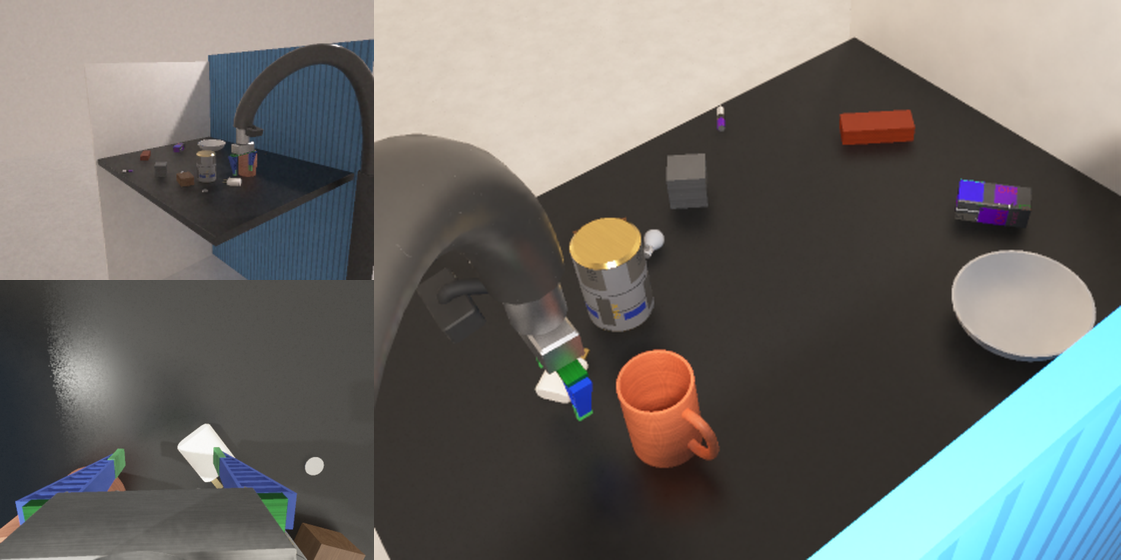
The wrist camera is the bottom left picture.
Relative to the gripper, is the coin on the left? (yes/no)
No
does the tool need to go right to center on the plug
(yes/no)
Yes
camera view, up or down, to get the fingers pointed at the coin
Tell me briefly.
The answer is down.
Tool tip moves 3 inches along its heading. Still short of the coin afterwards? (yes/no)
No
